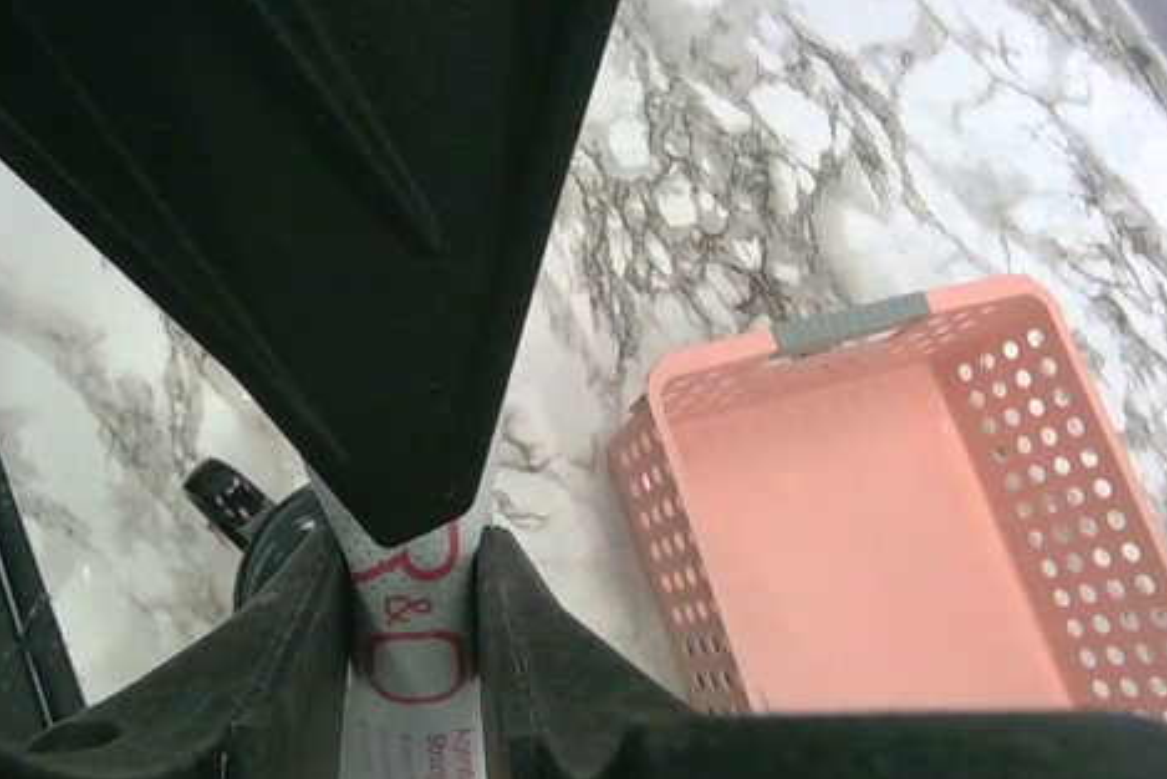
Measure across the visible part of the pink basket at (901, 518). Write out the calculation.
Physical span: about 21.4 cm
Opposite edges: (681, 661), (1153, 518)
Span in the image = sqrt((1153 - 681)^2 + (661 - 518)^2) = 493 px
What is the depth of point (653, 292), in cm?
50.6
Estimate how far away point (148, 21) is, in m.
0.078
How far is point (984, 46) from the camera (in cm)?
59.6
